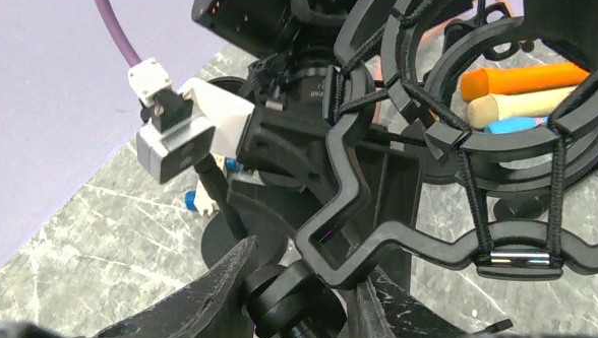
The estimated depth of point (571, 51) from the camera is 0.117 meters.
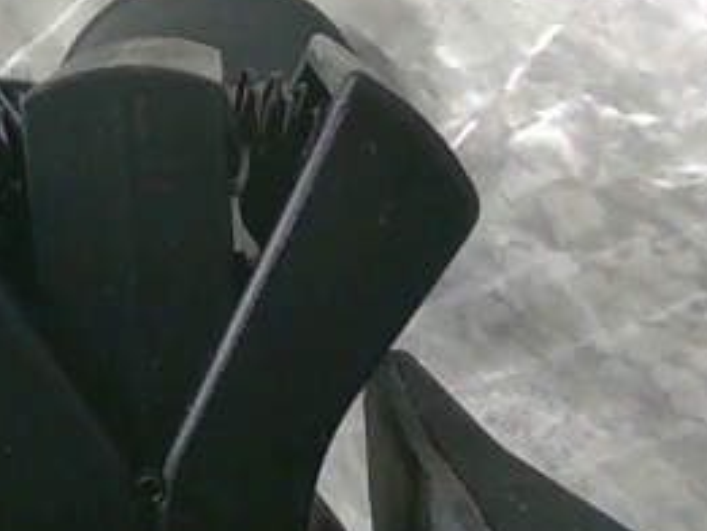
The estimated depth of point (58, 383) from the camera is 0.108 meters.
